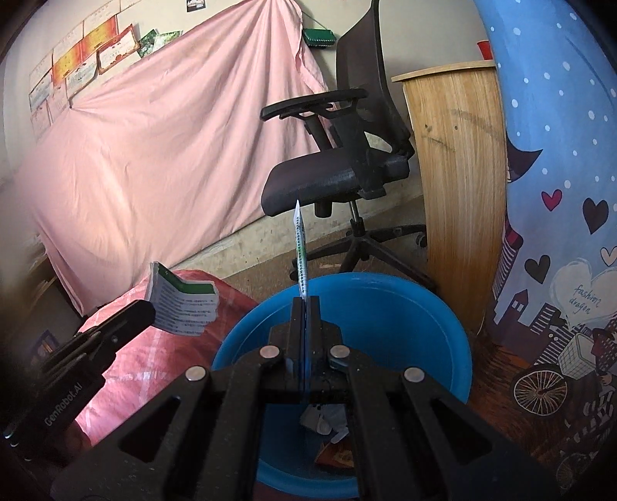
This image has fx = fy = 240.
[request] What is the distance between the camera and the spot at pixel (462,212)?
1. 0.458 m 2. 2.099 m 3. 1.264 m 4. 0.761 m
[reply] 1. 0.458 m
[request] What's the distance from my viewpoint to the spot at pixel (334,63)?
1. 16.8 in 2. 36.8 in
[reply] 2. 36.8 in
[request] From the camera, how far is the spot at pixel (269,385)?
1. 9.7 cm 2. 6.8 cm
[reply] 2. 6.8 cm
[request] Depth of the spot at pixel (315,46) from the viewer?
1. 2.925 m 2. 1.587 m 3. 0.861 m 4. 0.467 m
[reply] 3. 0.861 m
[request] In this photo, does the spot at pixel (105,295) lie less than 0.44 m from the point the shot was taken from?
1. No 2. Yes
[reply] 1. No
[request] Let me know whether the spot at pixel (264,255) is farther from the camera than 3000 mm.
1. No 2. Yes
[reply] 1. No
